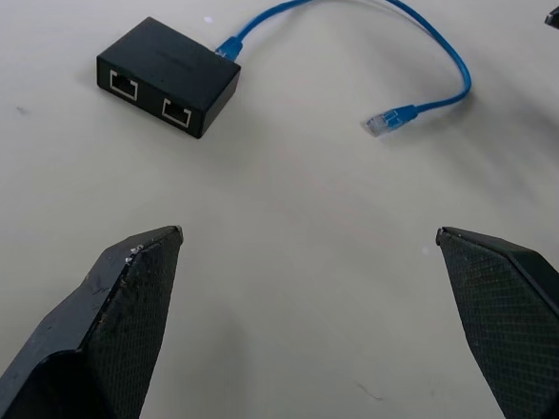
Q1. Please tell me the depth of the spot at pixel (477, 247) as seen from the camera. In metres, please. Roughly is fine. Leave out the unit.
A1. 0.08

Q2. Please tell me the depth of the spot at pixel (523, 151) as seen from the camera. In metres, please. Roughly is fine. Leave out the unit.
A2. 0.26

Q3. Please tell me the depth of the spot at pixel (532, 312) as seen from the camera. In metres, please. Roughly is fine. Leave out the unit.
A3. 0.06

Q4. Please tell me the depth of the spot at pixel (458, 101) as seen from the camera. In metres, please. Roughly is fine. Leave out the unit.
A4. 0.26

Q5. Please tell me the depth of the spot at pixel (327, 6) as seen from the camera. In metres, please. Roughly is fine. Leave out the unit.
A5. 0.25

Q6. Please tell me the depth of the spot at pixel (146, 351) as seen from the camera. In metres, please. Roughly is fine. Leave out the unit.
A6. 0.07

